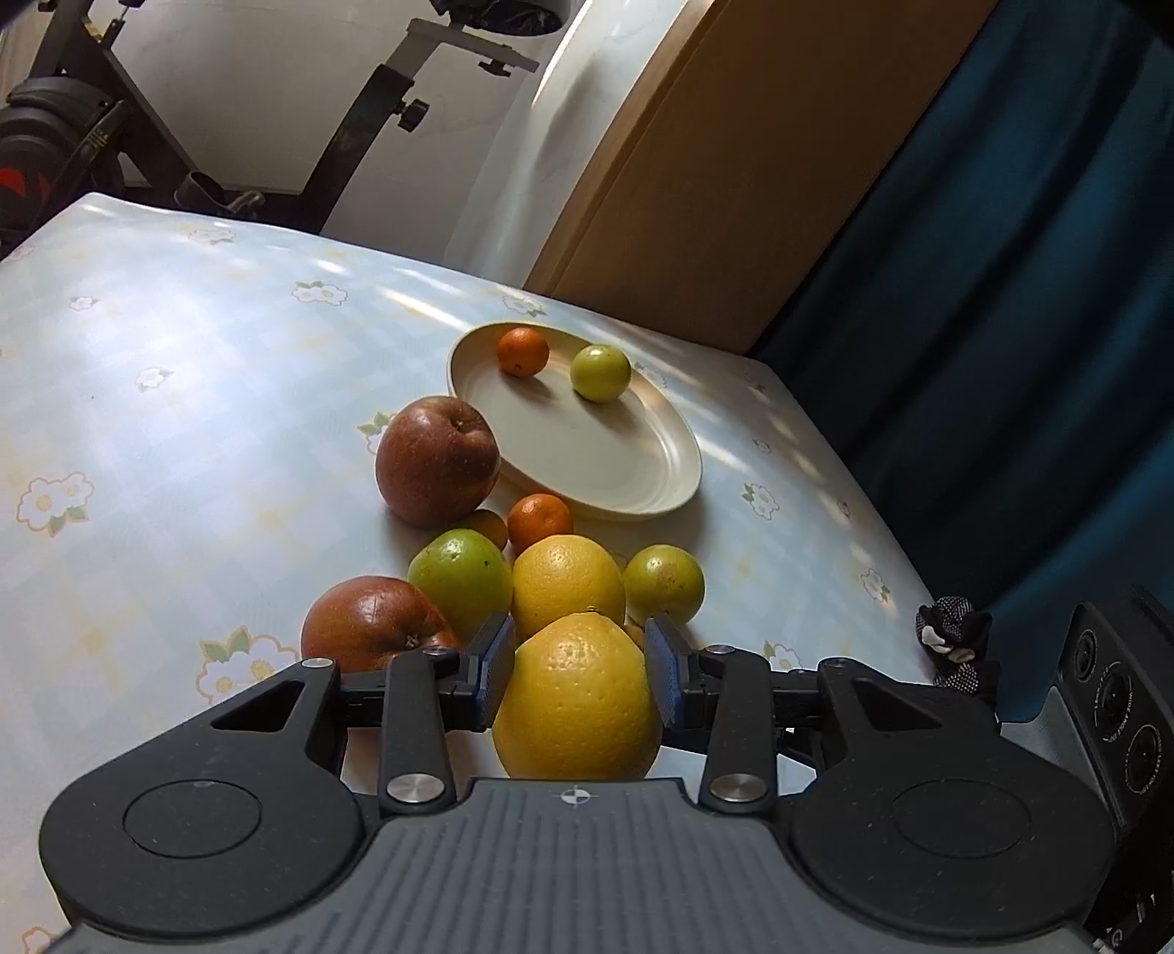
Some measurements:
Question: Suppose the picture is drawn on a screen starting at its bottom row. Which shows up first, the yellow citrus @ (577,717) or the red apple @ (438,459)? Return JSON.
Answer: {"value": "the yellow citrus"}

Question: Moving straight at a fixed speed, which of the red apple or the yellow citrus would take the camera more seconds to touch? Return JSON.
Answer: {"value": "the red apple"}

Question: To touch the red apple, would the camera have to travel farther than the yellow citrus is from it? Return JSON.
Answer: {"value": "yes"}

Question: Suppose the gripper picks items starting from the bottom of the frame and working up. Which of the yellow citrus or the red apple does it pick second? Return JSON.
Answer: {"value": "the red apple"}

